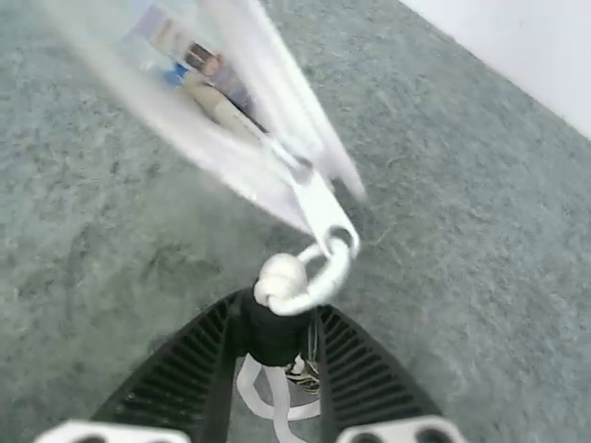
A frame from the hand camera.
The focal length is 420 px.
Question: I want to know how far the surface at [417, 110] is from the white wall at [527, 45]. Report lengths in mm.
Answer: 116 millimetres

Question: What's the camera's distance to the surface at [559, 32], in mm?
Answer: 341 millimetres

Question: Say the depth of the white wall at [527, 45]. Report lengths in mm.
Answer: 365 millimetres

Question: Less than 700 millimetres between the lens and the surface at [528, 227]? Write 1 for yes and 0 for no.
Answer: 1

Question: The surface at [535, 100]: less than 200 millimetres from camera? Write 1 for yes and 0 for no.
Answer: 0

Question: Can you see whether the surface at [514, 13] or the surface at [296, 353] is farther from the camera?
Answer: The surface at [514, 13]

